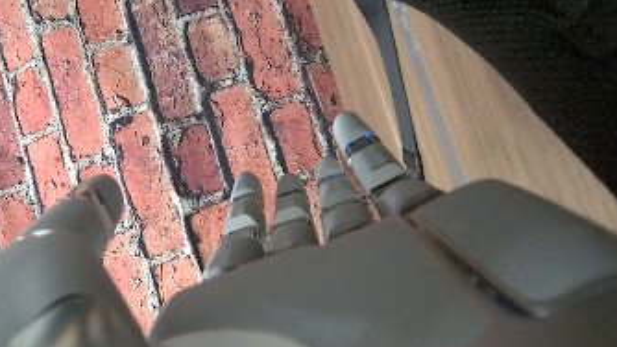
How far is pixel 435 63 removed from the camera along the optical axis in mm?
283

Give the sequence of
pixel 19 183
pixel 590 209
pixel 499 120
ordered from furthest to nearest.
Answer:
pixel 19 183
pixel 499 120
pixel 590 209

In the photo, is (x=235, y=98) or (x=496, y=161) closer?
(x=496, y=161)

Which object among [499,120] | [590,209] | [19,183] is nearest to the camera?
[590,209]

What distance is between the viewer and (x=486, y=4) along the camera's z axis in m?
0.16

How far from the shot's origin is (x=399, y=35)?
32.0 centimetres

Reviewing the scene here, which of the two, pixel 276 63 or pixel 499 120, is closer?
pixel 499 120

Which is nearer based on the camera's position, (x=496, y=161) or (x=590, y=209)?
(x=590, y=209)

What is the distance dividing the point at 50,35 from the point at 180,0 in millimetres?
195

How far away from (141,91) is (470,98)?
42.3 centimetres

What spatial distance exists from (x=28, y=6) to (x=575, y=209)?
655 millimetres

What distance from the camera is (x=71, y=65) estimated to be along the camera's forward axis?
52.1cm

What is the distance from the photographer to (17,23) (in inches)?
20.58

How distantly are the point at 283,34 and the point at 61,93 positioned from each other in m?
0.32

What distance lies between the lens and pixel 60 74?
521 mm

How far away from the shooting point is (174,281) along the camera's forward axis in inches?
20.43

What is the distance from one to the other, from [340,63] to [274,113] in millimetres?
106

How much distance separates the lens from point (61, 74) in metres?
0.52

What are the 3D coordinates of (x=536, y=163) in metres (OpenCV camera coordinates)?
(0.103, -0.005, 0.220)

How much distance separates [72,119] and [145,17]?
0.17 meters

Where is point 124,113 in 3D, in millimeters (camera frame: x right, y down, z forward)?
(-253, -76, 523)

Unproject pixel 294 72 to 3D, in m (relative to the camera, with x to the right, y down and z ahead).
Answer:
(-0.023, -0.126, 0.557)

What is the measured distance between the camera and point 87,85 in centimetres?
52.1
